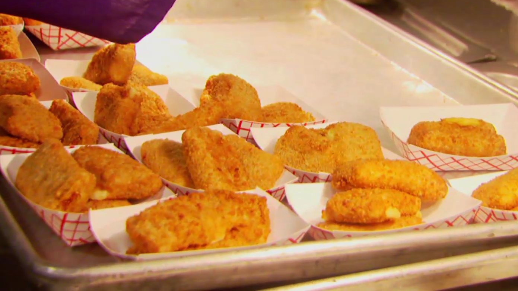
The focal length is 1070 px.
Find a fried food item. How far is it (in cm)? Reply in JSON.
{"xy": [201, 222], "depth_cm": 60.3}
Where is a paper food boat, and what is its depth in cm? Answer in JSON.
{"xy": [121, 242], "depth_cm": 61.2}
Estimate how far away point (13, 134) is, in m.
0.705
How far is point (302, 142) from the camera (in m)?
0.737
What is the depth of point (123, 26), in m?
0.660
